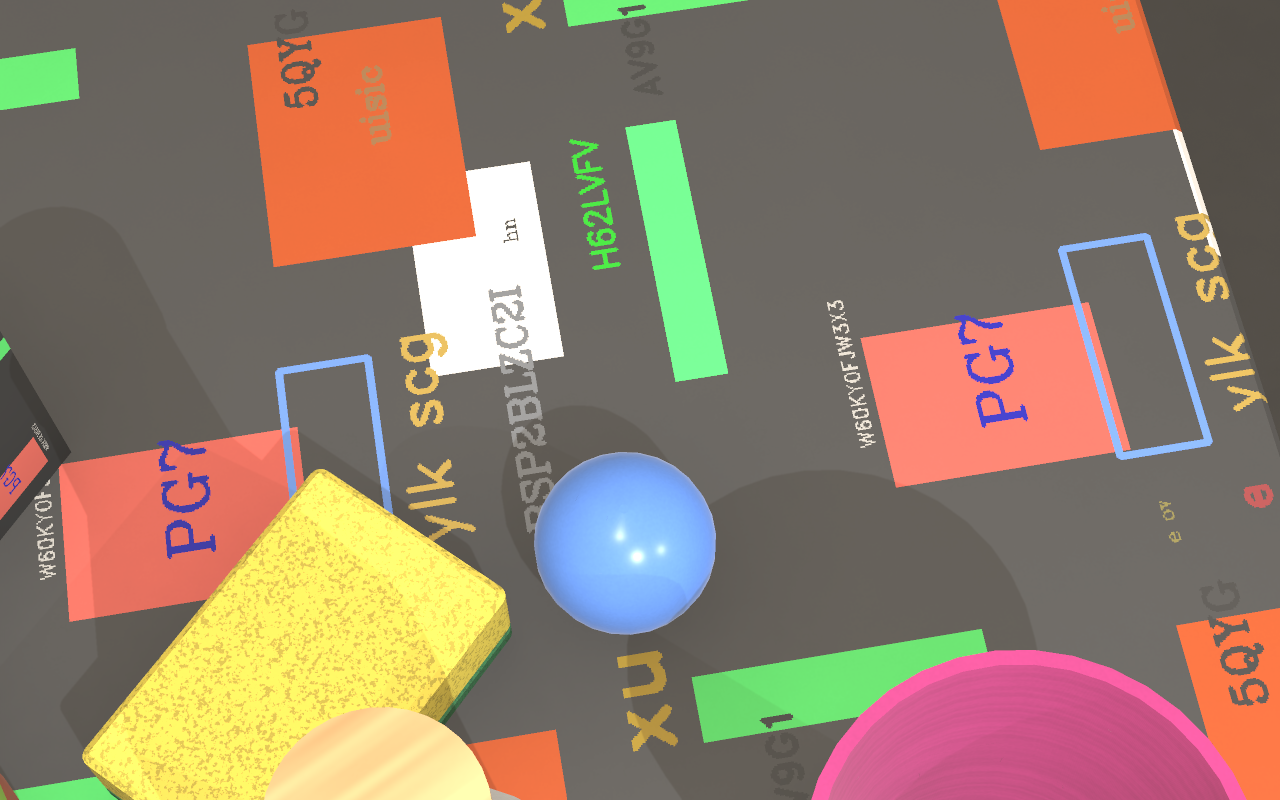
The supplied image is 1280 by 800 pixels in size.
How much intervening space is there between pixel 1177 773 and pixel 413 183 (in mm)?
262

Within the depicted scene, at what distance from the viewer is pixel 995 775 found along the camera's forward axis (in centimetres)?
48.3

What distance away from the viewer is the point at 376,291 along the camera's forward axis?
0.585 meters

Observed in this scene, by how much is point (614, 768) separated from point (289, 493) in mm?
107

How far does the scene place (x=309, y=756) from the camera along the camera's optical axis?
0.970ft

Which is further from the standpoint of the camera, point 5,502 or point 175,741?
point 5,502

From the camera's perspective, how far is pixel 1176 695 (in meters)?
0.538

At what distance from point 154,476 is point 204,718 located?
3.16 inches

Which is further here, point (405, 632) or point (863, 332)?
point (863, 332)

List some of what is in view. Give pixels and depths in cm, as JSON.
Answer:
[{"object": "sponge", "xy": [302, 650], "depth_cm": 51.4}]

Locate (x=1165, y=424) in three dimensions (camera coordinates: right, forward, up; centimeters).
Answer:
(13.2, 56.8, -0.6)

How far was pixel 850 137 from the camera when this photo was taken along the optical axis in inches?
23.75

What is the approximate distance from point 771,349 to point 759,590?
6.5cm

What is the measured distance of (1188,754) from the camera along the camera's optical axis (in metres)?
0.435

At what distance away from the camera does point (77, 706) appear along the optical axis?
0.538 metres

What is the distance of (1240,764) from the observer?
53.1cm

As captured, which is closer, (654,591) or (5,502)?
(654,591)

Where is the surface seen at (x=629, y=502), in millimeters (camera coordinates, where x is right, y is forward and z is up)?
(-2, 513, -23)
